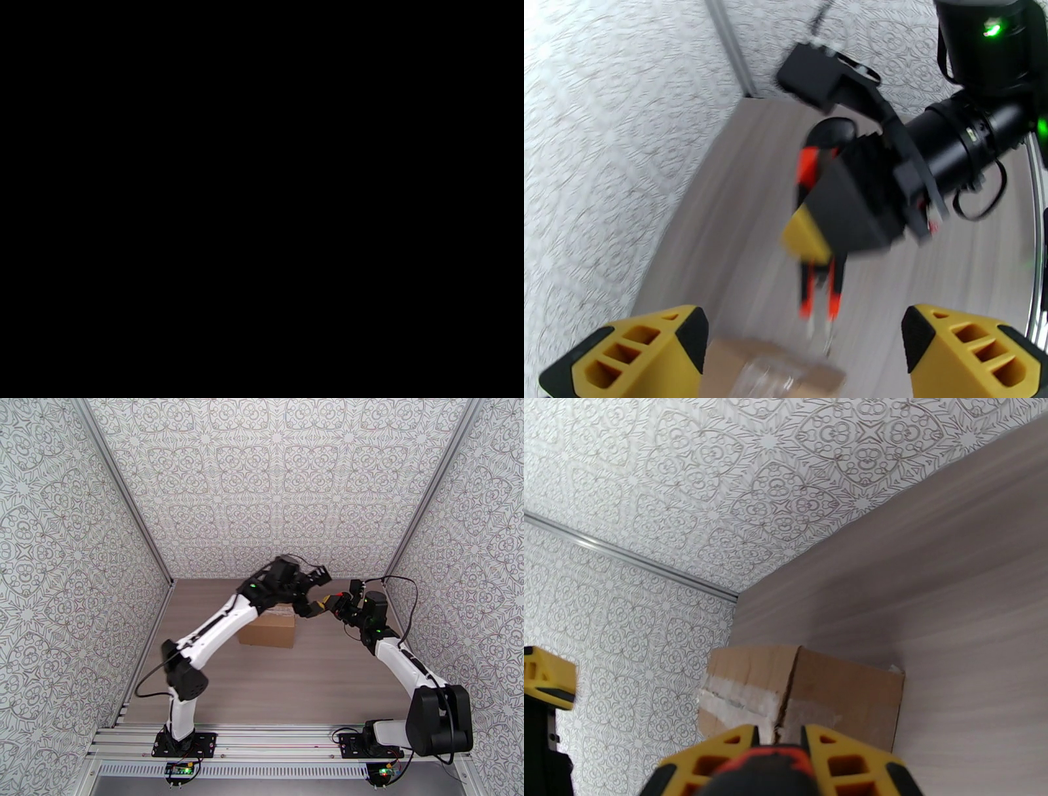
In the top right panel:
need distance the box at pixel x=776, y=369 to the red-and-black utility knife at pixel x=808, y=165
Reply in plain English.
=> In the real scene, the box at pixel x=776, y=369 and the red-and-black utility knife at pixel x=808, y=165 are separated by 18.5 cm, point to point.
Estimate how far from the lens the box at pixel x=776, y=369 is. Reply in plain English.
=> The estimated depth of the box at pixel x=776, y=369 from the camera is 21.0 cm.
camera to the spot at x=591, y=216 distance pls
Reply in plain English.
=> The image puts the spot at x=591, y=216 at a depth of 36.6 cm.
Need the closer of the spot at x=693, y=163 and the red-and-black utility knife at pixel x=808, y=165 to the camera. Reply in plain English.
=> Out of the spot at x=693, y=163 and the red-and-black utility knife at pixel x=808, y=165, closest to the camera is the red-and-black utility knife at pixel x=808, y=165.
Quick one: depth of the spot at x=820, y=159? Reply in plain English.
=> The spot at x=820, y=159 sits 18.3 cm from the camera.
